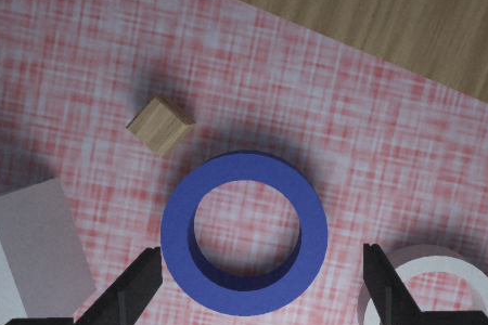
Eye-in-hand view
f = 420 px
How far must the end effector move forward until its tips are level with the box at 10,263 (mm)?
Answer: 66
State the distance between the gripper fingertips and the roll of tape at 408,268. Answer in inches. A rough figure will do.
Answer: 6
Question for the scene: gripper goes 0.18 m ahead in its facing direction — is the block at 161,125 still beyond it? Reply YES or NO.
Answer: NO.
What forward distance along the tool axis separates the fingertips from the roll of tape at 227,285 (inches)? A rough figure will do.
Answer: 5
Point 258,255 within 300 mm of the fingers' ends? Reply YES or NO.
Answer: YES.
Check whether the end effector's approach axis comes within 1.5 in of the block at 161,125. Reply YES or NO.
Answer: NO.
